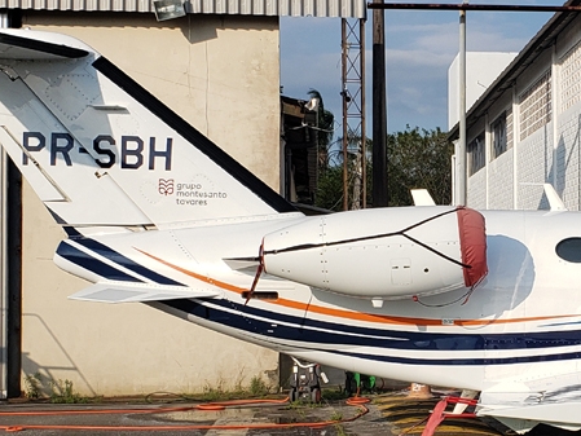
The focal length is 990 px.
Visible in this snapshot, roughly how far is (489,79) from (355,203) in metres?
18.8

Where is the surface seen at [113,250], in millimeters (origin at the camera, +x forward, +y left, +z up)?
(10658, 1777, -342)

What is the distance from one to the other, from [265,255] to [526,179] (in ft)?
59.5

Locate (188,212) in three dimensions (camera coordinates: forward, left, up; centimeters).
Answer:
(1082, 104, 5)

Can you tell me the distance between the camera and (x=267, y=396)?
16782 mm

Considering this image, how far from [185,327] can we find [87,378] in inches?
72.3

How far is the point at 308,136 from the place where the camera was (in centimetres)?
2885

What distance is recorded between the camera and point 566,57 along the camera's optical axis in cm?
2143

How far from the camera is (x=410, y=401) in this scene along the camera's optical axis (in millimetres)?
15307

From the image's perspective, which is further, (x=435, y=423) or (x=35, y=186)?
(x=35, y=186)

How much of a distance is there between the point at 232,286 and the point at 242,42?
8.17 meters

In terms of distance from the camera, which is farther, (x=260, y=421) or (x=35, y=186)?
(x=260, y=421)

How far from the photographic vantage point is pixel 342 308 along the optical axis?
1005 centimetres

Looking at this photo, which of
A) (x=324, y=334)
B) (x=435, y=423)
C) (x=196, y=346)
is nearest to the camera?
(x=435, y=423)

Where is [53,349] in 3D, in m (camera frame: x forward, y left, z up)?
(17.53, 3.90, -2.24)

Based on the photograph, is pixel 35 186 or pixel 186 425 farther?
pixel 186 425

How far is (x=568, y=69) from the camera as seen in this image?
69.8 ft

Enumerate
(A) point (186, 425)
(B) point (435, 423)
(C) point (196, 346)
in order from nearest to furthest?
1. (B) point (435, 423)
2. (A) point (186, 425)
3. (C) point (196, 346)

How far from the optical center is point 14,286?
17655 millimetres

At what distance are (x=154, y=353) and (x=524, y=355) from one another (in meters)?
8.89

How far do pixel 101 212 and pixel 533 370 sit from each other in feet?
15.6

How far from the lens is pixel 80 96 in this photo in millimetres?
10791

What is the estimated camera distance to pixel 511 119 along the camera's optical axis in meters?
28.7
